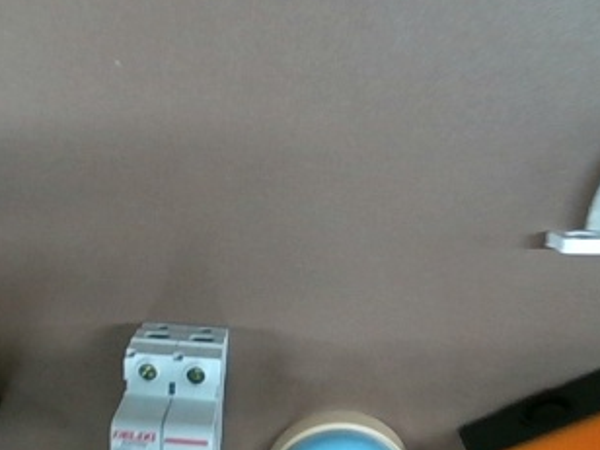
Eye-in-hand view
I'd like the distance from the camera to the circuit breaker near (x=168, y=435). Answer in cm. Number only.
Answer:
25.0
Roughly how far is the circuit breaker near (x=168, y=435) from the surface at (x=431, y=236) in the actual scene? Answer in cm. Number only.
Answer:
12.9
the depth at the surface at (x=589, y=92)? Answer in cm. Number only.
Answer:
29.5
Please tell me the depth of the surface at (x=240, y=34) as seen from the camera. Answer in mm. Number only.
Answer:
288
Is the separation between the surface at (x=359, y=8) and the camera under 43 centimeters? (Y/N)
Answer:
Y
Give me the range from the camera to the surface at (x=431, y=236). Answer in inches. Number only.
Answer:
12.0
